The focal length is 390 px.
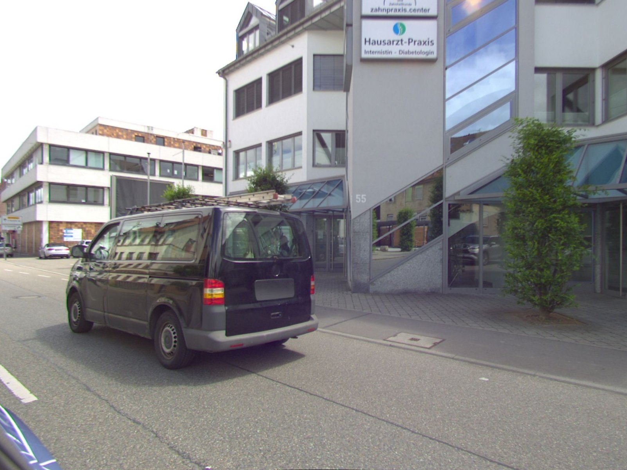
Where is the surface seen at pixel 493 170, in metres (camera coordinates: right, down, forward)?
(4.69, -1.63, 10.03)

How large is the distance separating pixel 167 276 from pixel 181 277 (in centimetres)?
32

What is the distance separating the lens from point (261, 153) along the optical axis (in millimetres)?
19197

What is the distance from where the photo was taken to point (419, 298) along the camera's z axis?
31.3ft

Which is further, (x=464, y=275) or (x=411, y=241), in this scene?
(x=411, y=241)

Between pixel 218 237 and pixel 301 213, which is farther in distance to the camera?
pixel 301 213

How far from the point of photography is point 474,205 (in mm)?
10418

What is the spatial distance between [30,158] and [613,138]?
5274 cm

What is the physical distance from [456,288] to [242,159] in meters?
14.9

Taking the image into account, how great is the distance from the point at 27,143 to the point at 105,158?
27.2ft

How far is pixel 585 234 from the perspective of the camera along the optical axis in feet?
22.8

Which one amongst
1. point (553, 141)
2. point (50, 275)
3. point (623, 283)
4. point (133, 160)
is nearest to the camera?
point (553, 141)

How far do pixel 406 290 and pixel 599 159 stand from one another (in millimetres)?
5480

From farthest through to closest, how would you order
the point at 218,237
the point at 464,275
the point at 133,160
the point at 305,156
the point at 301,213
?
1. the point at 133,160
2. the point at 305,156
3. the point at 464,275
4. the point at 301,213
5. the point at 218,237

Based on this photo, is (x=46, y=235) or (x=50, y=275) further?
(x=46, y=235)

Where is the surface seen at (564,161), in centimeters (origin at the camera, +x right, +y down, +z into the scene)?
(445, -126, 679)

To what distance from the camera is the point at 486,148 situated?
10.1 m

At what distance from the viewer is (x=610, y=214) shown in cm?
1016

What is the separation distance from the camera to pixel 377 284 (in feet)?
33.8

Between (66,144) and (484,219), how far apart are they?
137 feet

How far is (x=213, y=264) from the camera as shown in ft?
13.3

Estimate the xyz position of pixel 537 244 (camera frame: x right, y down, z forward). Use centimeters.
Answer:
(403, 17, 690)

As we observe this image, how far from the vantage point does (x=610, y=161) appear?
8.93 m
